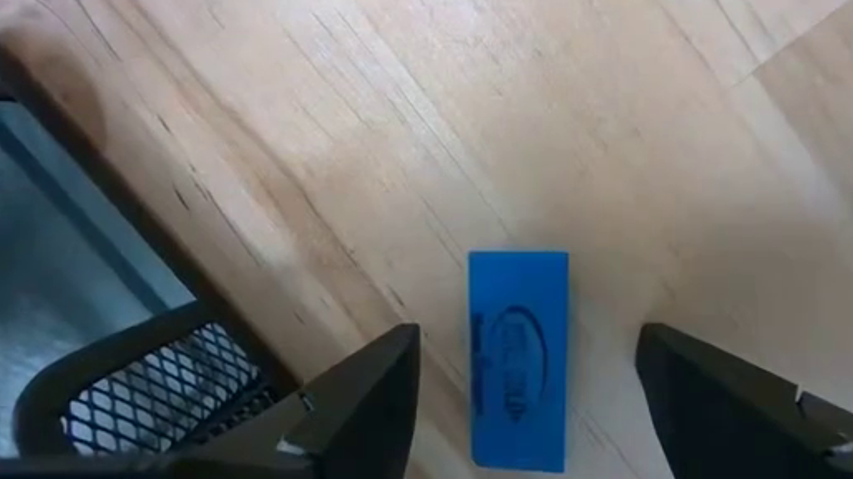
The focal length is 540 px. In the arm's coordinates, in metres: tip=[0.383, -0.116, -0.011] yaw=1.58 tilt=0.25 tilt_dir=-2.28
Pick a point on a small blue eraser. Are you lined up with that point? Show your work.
Small blue eraser: at (518, 362)
Spot straight below the gripper: (542, 351)
Gap right in the picture ≈ -0.004 m
Gap up in the picture ≈ 0.000 m
Picture right, in the arm's axes = (cos(yaw), sin(yaw)) = (cos(1.58), sin(1.58)) = (-0.009, 1.000)
Picture up, in the arm's axes = (-sin(yaw), cos(yaw)) = (-1.000, -0.009)
Move = gap right · picture right + gap up · picture up = -0.004 · (-0.009, 1.000) + 0.000 · (-1.000, -0.009) = (0.000, -0.004) m
New position = tip + move = (0.383, -0.116) + (0.000, -0.004) = (0.383, -0.120) m
Length of the move = √(0.000² + (-0.004)²) = 0.004 m
Lined up (within 0.02 m)? 0.004 < 0.02, so yes
